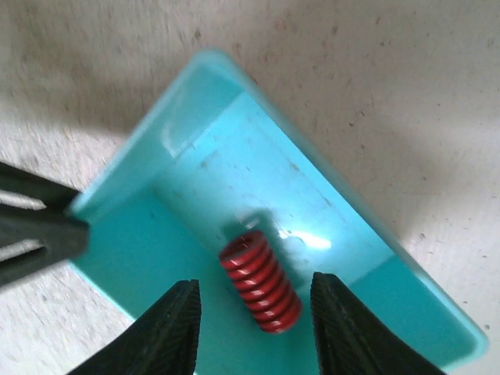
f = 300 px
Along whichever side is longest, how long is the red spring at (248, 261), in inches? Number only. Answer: 2.2
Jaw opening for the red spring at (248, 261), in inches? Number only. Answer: 1.0
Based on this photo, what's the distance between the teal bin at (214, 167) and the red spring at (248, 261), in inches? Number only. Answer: 2.3
